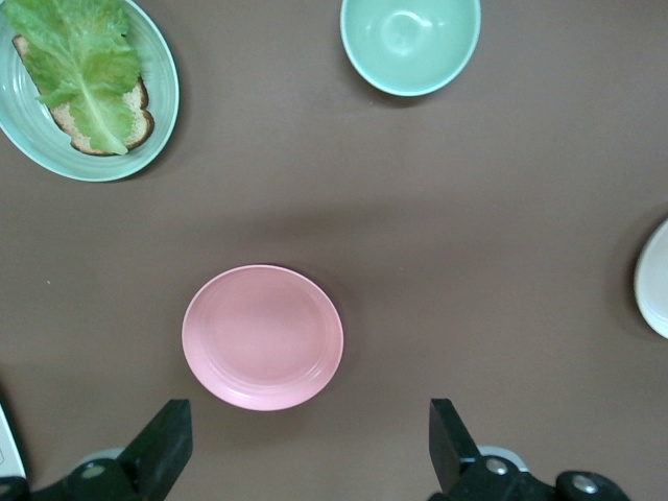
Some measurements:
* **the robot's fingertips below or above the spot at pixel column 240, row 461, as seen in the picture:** above
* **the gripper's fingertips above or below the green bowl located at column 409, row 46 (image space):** below
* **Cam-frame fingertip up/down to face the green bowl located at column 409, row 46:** up
